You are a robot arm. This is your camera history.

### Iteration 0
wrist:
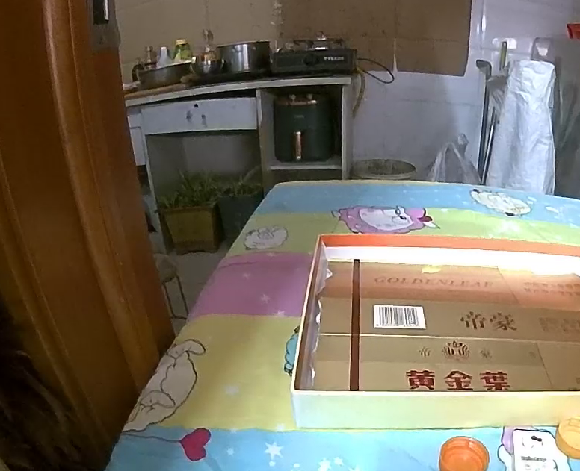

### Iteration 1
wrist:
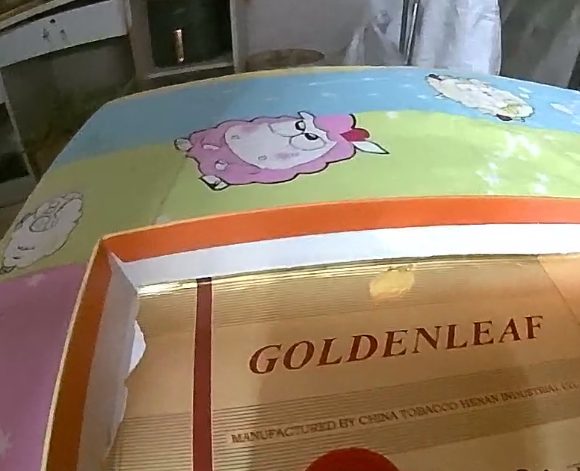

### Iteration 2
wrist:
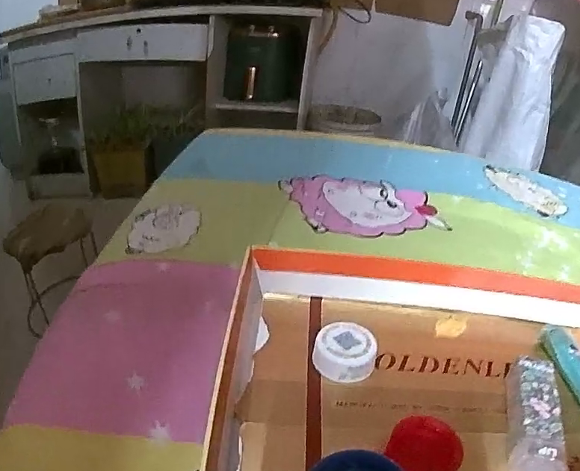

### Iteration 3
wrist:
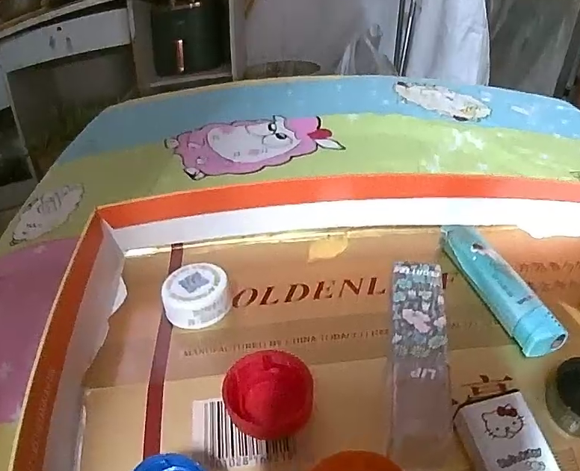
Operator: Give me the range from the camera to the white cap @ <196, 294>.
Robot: 7.3 inches
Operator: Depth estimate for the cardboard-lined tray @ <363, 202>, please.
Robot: 8.9 inches
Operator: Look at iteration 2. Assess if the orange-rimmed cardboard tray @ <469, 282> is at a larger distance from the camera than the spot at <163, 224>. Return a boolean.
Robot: False
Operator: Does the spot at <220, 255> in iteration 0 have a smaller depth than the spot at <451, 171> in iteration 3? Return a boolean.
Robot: False
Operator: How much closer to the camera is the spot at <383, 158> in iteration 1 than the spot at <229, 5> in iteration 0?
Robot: 70.6 inches
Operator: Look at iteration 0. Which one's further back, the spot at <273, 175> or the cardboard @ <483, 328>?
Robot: The spot at <273, 175>
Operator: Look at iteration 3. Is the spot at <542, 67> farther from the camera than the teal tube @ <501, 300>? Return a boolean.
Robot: True
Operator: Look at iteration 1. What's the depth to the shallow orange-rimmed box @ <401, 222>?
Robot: 7.0 inches
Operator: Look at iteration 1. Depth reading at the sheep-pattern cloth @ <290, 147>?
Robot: 11.3 inches
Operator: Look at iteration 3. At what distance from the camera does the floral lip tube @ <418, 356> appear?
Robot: 5.5 inches
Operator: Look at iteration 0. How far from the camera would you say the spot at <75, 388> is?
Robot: 10.4 inches
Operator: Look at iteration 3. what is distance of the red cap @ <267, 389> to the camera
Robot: 5.7 inches
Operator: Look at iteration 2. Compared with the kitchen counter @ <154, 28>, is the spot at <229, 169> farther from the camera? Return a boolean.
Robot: False
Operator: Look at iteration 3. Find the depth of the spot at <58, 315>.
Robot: 6.3 inches
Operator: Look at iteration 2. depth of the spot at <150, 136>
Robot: 66.5 inches
